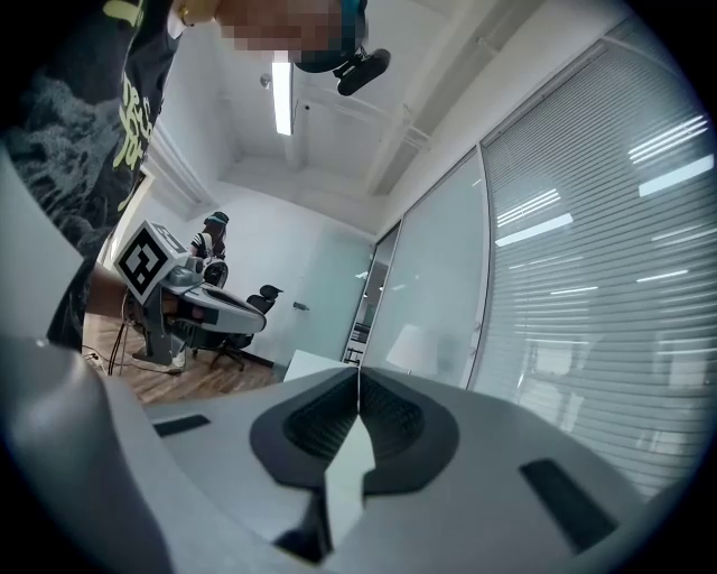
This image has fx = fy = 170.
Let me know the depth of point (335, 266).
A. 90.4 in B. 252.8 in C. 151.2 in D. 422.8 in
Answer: A
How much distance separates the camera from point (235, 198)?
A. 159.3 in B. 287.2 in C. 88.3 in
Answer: C
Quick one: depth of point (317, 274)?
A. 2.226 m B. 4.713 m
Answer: A
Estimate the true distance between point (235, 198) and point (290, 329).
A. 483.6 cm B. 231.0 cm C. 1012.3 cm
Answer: B
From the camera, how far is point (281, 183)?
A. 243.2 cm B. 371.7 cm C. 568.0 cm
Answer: A
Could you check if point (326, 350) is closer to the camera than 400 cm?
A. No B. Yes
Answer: B
